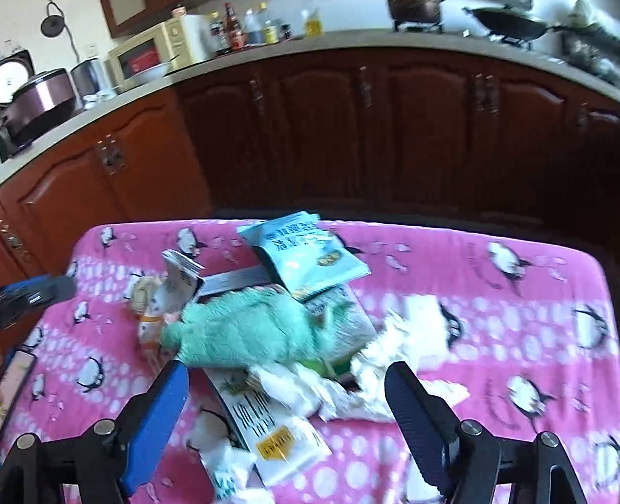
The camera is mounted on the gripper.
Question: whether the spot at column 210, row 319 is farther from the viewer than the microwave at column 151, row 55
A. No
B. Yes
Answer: A. No

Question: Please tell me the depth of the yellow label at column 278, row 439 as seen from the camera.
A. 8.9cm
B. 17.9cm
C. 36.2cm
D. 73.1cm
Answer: B. 17.9cm

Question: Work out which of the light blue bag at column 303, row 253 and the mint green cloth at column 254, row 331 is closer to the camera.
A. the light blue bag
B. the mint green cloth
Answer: B. the mint green cloth

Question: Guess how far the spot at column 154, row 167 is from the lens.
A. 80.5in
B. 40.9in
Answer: B. 40.9in

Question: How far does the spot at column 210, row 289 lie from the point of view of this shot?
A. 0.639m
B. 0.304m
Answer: B. 0.304m

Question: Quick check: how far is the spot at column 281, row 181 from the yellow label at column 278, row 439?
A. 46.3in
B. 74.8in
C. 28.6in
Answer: A. 46.3in

